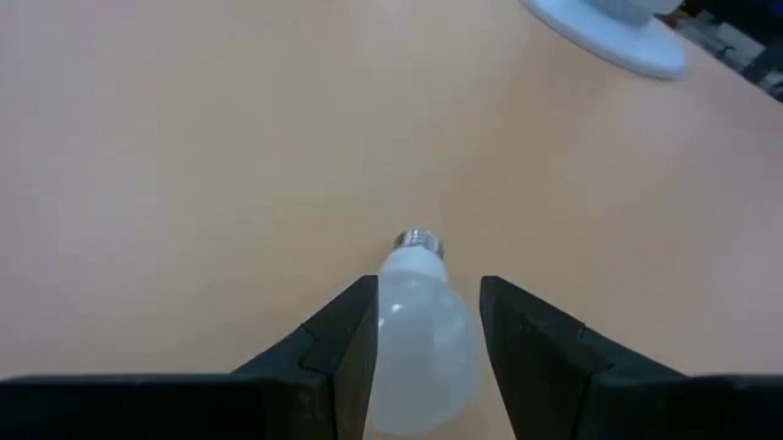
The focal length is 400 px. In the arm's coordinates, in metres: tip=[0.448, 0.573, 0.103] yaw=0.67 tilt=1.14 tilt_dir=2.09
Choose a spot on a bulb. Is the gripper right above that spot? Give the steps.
Bulb: at (425, 383)
Spot straight below the gripper: (390, 352)
Gap right in the image ≈ 0.015 m
Gap up in the image ≈ -0.005 m
Image right, in the arm's axes = (cos(yaw), sin(yaw)) = (cos(0.67), sin(0.67)) = (0.784, 0.621)
Image up, in the arm's axes = (-sin(yaw), cos(yaw)) = (-0.621, 0.784)
Move = gap right · image right + gap up · image up = 0.015 · (0.784, 0.621) + (-0.005) · (-0.621, 0.784) = (0.015, 0.005) m
Target = tip + move = (0.448, 0.573) + (0.015, 0.005) = (0.463, 0.578) m
Distance to move = √(0.015² + 0.005²) = 0.016 m
Lined up (within 0.02 m)? 0.016 < 0.02, so yes
